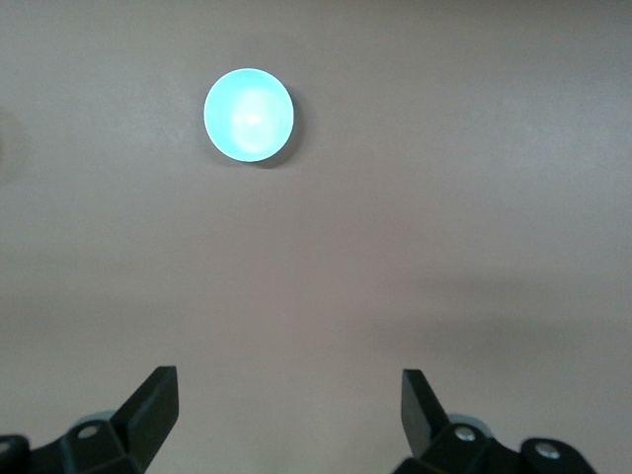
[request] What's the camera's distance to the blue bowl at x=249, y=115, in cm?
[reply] about 53.7 cm
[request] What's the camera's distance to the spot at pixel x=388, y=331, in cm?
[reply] about 58.8 cm
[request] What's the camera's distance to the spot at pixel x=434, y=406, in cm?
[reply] about 11.9 cm
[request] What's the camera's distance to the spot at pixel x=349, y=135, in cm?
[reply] about 54.7 cm
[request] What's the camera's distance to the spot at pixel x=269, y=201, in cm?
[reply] about 56.3 cm
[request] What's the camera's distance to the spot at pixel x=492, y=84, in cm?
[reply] about 53.0 cm
